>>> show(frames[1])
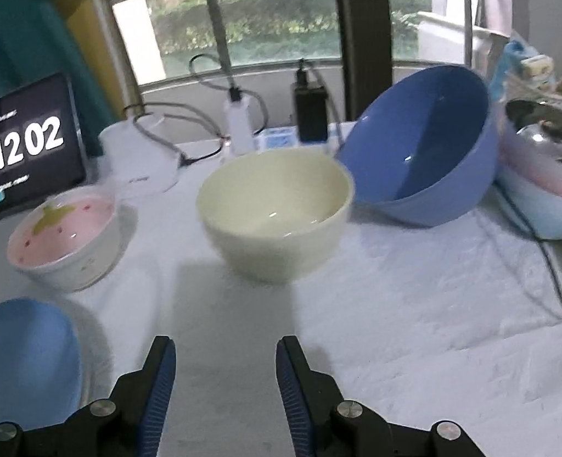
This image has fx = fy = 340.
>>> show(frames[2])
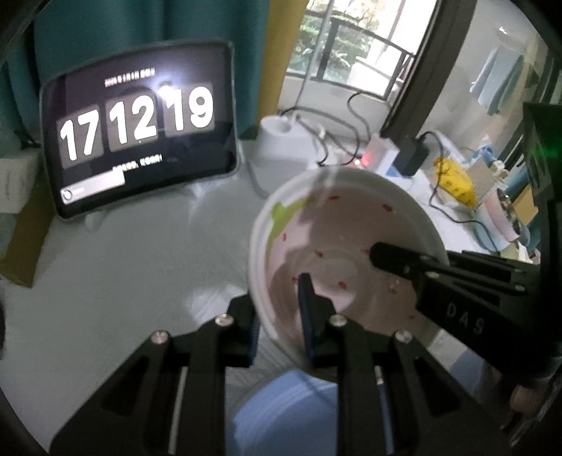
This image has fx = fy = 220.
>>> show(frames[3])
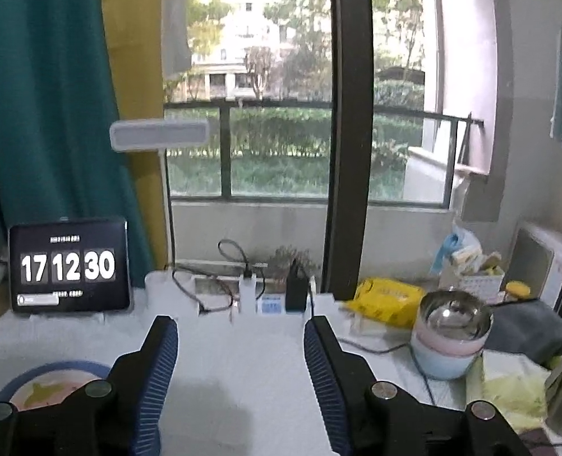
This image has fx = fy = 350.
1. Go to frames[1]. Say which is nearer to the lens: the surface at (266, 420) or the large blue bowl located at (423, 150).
Looks like the surface at (266, 420).
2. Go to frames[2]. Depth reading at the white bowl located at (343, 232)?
The camera is 153 millimetres from the white bowl located at (343, 232).
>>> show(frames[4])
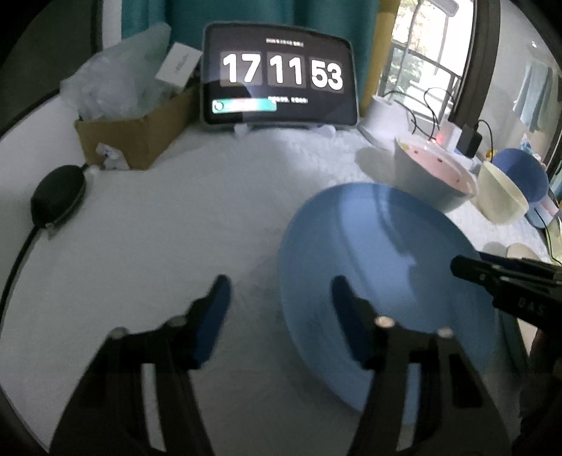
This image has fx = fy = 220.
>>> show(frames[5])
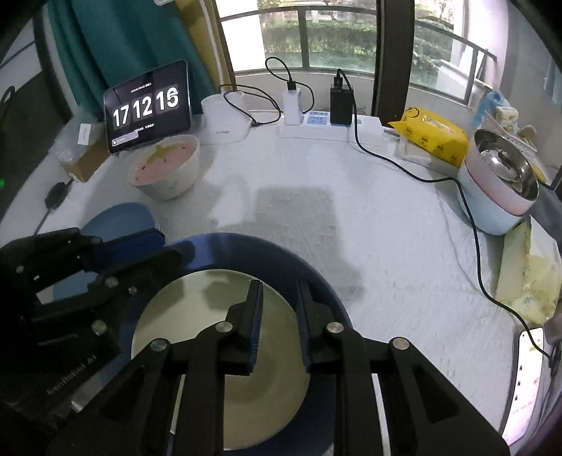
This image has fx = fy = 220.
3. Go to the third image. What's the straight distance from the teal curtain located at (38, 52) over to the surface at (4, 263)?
~414 millimetres
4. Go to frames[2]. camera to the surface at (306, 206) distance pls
Somewhere near 134 millimetres.
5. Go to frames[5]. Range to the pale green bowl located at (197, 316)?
Looks like 138 millimetres.
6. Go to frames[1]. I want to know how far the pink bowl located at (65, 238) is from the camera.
304 millimetres from the camera.
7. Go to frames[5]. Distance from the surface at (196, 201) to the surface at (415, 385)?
Just about 299 millimetres.
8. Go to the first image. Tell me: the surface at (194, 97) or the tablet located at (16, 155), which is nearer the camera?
The tablet located at (16, 155) sits closer.
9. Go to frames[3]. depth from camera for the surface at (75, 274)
548 millimetres, roughly.
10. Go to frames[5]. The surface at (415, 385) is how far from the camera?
About 43 millimetres from the camera.
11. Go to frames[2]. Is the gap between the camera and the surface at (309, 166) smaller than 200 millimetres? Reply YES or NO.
NO
